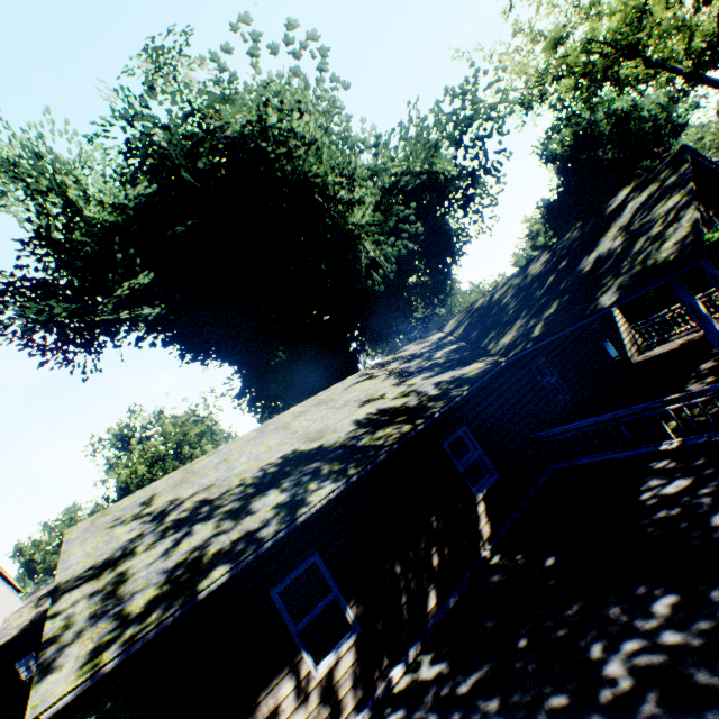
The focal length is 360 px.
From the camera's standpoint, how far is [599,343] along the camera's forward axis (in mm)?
14641

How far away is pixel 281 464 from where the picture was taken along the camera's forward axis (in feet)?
26.4

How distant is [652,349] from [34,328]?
24.6 meters

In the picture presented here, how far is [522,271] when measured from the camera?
13406 mm

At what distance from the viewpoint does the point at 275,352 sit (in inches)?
911

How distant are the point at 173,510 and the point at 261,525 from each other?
3212 mm

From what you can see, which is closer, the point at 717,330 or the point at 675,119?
the point at 717,330

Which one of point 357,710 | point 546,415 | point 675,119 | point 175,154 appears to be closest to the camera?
point 357,710

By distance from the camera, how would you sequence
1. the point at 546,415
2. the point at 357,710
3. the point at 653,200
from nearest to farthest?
the point at 357,710, the point at 653,200, the point at 546,415

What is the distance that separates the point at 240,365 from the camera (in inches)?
953

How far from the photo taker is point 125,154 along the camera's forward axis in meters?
17.8

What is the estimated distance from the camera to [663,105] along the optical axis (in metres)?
65.6

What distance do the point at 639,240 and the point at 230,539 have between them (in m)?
10.2

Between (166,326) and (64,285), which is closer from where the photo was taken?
(64,285)

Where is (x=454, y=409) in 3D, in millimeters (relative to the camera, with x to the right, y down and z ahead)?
(2568, 1353, 9727)

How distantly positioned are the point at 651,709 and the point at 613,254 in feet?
27.4

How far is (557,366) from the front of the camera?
12.7 m

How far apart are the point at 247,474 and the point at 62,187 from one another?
48.5ft

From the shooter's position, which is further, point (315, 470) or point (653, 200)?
point (653, 200)

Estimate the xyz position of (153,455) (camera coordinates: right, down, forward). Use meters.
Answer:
(-26.27, 12.24, 45.81)

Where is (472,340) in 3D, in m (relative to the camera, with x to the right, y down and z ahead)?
(3.97, -0.65, 12.64)

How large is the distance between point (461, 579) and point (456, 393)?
13.2ft

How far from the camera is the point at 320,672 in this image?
19.8 ft
